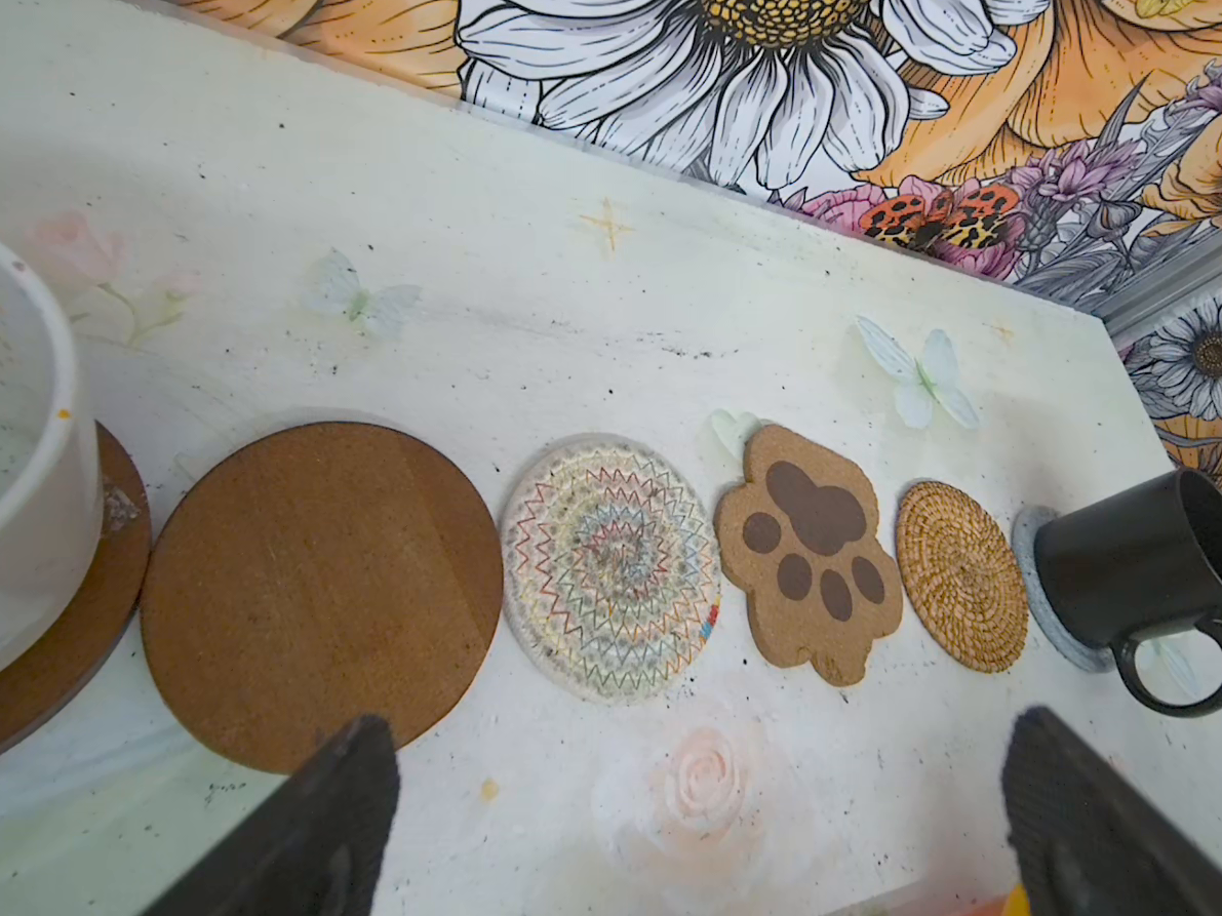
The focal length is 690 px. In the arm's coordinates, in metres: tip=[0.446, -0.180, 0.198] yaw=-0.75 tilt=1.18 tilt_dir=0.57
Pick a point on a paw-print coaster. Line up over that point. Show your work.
Paw-print coaster: pixel (812, 554)
Spot straight below the gripper: (399, 856)
Error right in the picture: about 0.174 m
Error up in the picture: about 0.125 m
Picture right, in the arm's axes = (cos(yaw), sin(yaw)) = (cos(-0.75), sin(-0.75)) = (0.732, -0.682)
Picture up, in the arm's axes = (-sin(yaw), cos(yaw)) = (0.682, 0.732)
Move = error right * picture right + error up * picture up = 0.174 * (0.732, -0.682) + 0.125 * (0.682, 0.732) = (0.213, -0.027) m
Goal = tip + move = (0.446, -0.180) + (0.213, -0.027) = (0.659, -0.207) m
Length of the move = sqrt(0.213^2 + (-0.027)^2) = 0.215 m
Already lined up (within 0.02 m)? 0.215 >= 0.02, so no
